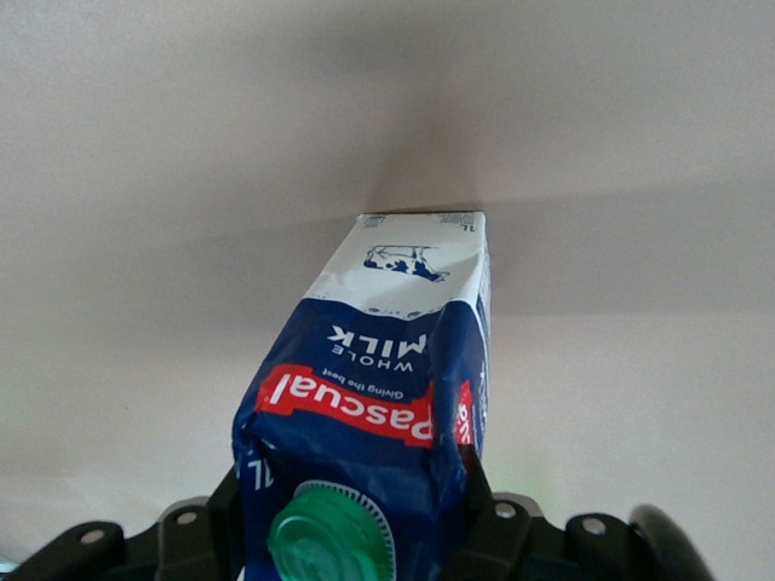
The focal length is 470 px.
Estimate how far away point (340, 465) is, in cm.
11.2
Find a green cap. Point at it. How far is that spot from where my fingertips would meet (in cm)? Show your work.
Where the fingertips would meet: pixel (359, 462), depth: about 16.4 cm
Green cap: pixel (323, 535), depth: about 10.8 cm
Ahead = object depth - fingertip depth = 10.8 - 16.4 = -5.6 cm
Right of the fingertips: about -0.5 cm
Down from the fingertips: about -0.3 cm
Total distance = sqrt(ahead^2 + right^2 + down^2) = sqrt((-5.6)^2 + (-0.5)^2 + (-0.3)^2) = 5.6 cm
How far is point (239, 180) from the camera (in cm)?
28.5
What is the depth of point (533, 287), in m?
0.290
